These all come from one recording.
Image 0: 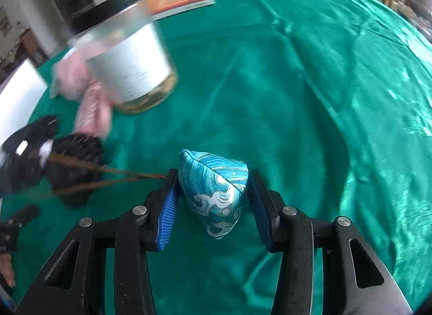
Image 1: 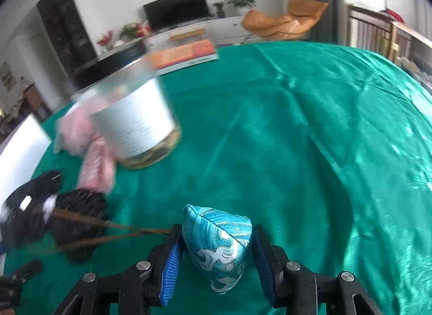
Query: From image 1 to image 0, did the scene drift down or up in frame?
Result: up
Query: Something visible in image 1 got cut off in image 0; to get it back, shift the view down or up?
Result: up
